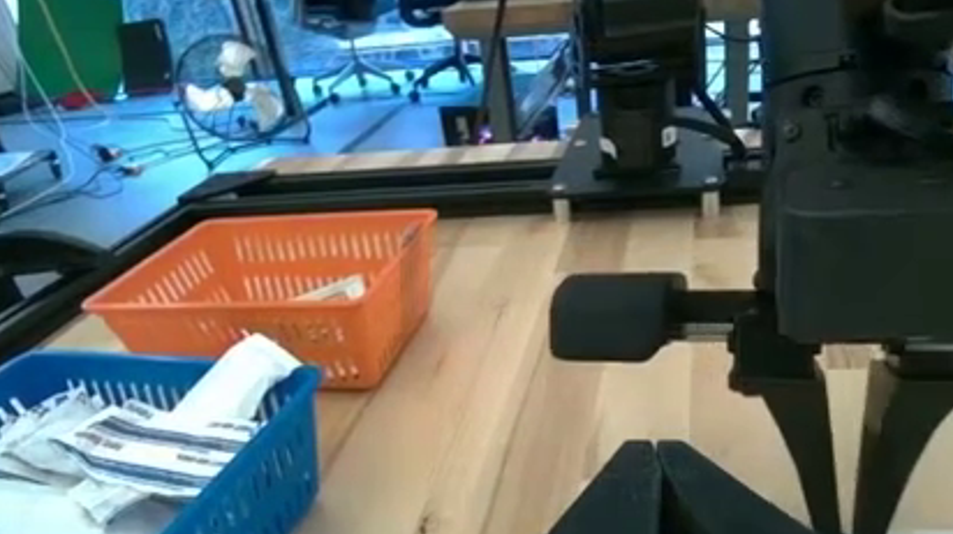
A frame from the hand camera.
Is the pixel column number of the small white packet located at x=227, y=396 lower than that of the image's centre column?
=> yes
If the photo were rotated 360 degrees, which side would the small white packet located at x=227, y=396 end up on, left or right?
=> left
